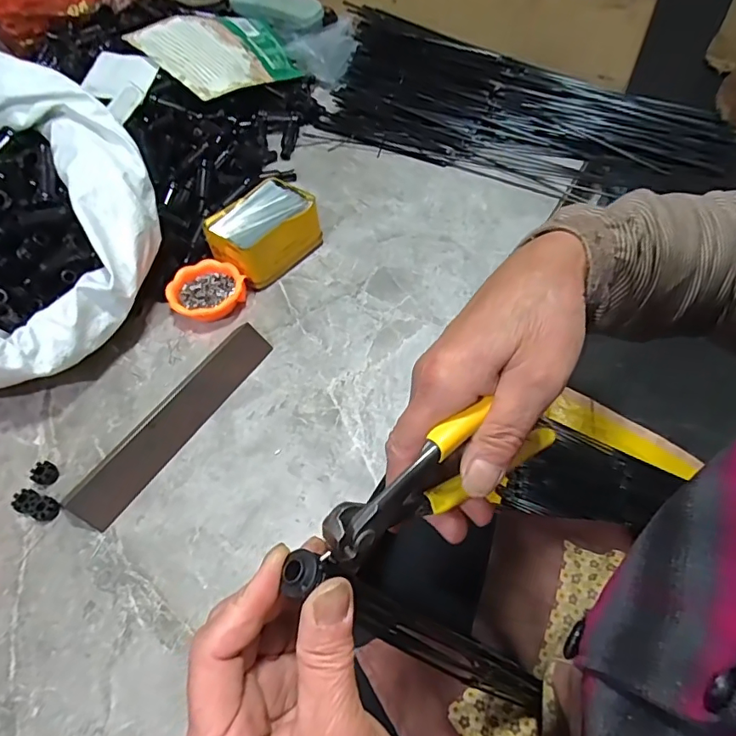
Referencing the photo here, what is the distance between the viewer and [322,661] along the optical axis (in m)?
0.20

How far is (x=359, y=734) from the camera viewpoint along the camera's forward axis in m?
0.19

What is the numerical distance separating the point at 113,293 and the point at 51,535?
8.42 inches

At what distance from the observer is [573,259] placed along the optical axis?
254 mm

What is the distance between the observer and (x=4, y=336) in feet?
1.46

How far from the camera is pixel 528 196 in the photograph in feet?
2.13

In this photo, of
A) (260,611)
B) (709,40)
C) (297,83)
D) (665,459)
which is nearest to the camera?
(260,611)

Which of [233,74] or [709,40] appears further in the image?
[709,40]

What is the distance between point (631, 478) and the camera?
1195 millimetres

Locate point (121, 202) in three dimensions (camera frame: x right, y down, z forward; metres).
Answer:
(-0.243, -0.163, 0.504)

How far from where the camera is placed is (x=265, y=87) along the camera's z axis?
0.80 metres

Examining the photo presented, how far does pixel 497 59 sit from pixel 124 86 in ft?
1.72

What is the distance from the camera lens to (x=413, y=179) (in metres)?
0.69

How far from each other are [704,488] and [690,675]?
3.46 inches

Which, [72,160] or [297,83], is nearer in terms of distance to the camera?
[72,160]

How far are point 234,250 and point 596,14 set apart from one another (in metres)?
0.59

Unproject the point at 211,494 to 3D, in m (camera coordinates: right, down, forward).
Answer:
(-0.130, 0.104, 0.423)

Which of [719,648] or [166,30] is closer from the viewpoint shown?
[719,648]

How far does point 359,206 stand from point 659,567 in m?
0.52

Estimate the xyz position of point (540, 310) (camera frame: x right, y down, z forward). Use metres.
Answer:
(0.078, -0.026, 0.231)

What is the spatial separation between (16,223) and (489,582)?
56.9cm

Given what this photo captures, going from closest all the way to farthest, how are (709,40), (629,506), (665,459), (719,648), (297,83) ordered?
(719,648) < (297,83) < (629,506) < (665,459) < (709,40)

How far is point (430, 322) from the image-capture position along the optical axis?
0.53 meters
